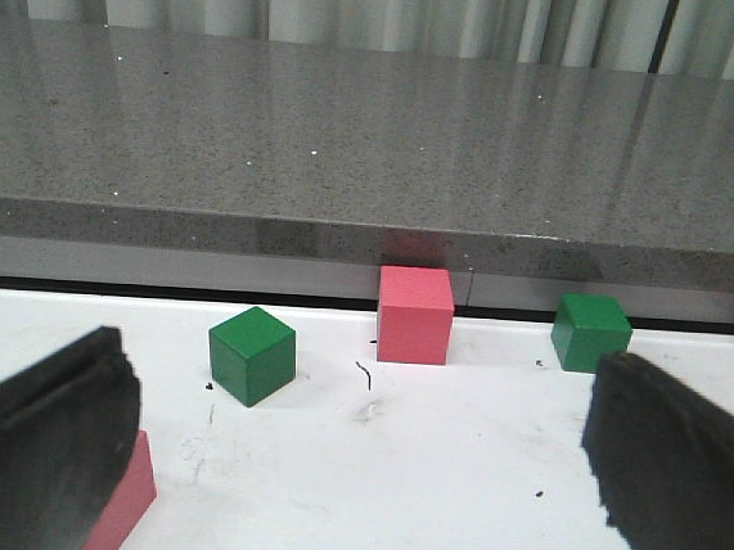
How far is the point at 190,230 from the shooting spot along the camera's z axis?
55.4cm

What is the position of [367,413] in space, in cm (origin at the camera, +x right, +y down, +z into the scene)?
(0.0, 10.6, 49.1)

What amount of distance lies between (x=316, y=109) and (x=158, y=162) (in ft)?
0.79

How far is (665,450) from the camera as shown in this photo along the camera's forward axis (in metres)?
0.08

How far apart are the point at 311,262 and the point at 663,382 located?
1.632 feet

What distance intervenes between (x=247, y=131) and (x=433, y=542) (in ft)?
1.57

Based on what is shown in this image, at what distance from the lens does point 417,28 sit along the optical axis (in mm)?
1081

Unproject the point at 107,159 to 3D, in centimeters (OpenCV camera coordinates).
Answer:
(-25.1, -11.2, 61.3)

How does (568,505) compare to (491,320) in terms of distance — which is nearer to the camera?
(568,505)

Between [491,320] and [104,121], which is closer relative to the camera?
[491,320]

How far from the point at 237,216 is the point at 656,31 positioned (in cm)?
87.6

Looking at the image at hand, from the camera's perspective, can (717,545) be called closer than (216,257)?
Yes

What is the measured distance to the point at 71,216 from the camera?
0.55 metres

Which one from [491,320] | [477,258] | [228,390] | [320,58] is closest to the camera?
[228,390]

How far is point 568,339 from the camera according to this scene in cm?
53.5

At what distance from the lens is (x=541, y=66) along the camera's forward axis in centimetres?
106.1

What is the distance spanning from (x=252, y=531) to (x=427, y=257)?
26.7cm

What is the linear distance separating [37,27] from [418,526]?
988mm

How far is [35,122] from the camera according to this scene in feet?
2.22

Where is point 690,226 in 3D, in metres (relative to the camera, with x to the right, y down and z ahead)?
(0.303, -0.045, 0.587)

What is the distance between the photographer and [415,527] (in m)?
0.41

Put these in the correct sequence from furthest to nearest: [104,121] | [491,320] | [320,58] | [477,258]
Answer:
[320,58] > [104,121] > [491,320] > [477,258]

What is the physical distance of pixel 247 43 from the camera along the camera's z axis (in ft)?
3.40
